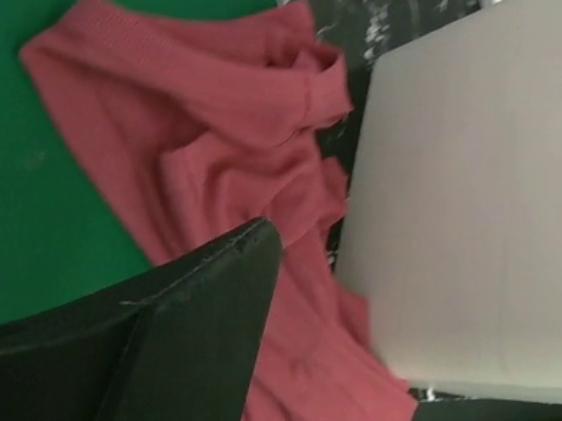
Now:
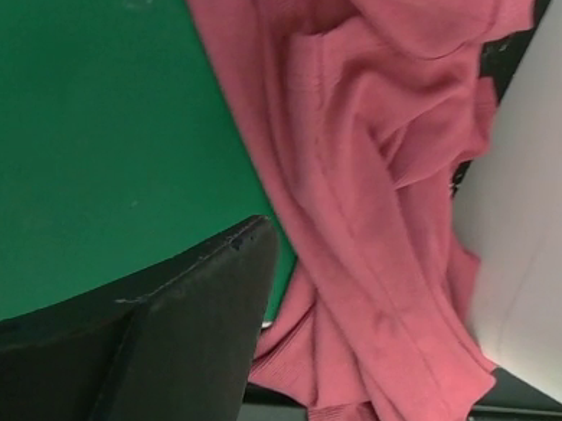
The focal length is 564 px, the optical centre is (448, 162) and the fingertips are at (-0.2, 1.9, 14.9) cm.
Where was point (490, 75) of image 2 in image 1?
[334, 155]
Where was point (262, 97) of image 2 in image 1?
[147, 208]
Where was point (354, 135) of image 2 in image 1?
[229, 220]
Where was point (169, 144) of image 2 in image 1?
[78, 262]
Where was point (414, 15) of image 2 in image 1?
[248, 117]
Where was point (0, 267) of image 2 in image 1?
out of view
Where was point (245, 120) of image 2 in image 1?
[137, 229]
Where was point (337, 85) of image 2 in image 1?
[205, 183]
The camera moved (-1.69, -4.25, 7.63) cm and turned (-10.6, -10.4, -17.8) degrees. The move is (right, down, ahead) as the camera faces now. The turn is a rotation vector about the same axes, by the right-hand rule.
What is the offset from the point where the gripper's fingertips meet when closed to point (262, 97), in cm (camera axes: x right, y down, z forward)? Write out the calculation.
Same point in image 1: (147, 208)
Lens distortion: small
Without the rotation = (147, 208) rotated by (10.6, 10.4, 17.8) degrees = (279, 31)
Shift in y = 31 - 97 = -66 px
Pixels from centre = 31 - 162 = -131 px
Depth = (focal length · move down - pixels from centre · move ahead) / shift = (564 · (-4.25) - (-131) · 7.63) / (-66) = (-2397 - (-999.53)) / (-66) = -1397.47 / (-66) = 21.2 cm
Right of the camera = (x - centre x) · depth / focal length = (262 - 448) · 21.2 / 564 = -7.0 cm
Down from the camera = (y - centre y) · depth / focal length = (97 - 162) · 21.2 / 564 = -2.4 cm
Offset = (right, down, depth) - fingertips = (-7.0, -2.4, 21.2) - (-0.2, 1.9, 14.9) = (-6.8, -4.3, 6.3) cm
Would the fingertips close on that exact spot? no
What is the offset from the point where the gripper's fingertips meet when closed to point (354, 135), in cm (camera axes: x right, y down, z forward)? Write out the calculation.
Same point in image 1: (229, 220)
Lens distortion: small
Without the rotation = (229, 220) rotated by (10.6, 10.4, 17.8) degrees = (347, 65)
Shift in y = 65 - 135 = -70 px
Pixels from centre = 65 - 162 = -97 px
Depth = (focal length · move down - pixels from centre · move ahead) / shift = (564 · (-4.25) - (-97) · 7.63) / (-70) = (-2397 - (-740.11)) / (-70) = -1656.89 / (-70) = 23.7 cm
Right of the camera = (x - centre x) · depth / focal length = (354 - 448) · 23.7 / 564 = -3.9 cm
Down from the camera = (y - centre y) · depth / focal length = (135 - 162) · 23.7 / 564 = -1.1 cm
Offset = (right, down, depth) - fingertips = (-3.9, -1.1, 23.7) - (-0.2, 1.9, 14.9) = (-3.7, -3.0, 8.8) cm
Would the fingertips close on that exact spot? no
